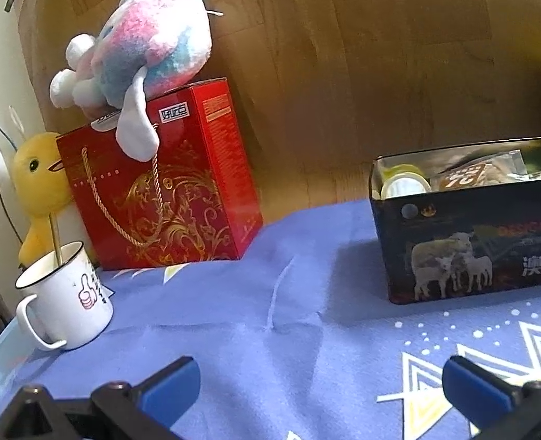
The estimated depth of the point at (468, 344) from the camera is 0.203 m.
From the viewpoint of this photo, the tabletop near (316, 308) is 0.281 m away.
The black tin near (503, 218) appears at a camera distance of 0.216 m.
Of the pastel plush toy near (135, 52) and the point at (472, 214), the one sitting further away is the pastel plush toy near (135, 52).
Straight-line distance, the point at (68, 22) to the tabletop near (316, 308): 0.531 m.
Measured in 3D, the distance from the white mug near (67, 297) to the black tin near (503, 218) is 0.366 m.
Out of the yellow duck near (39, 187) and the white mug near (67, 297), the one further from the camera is the yellow duck.
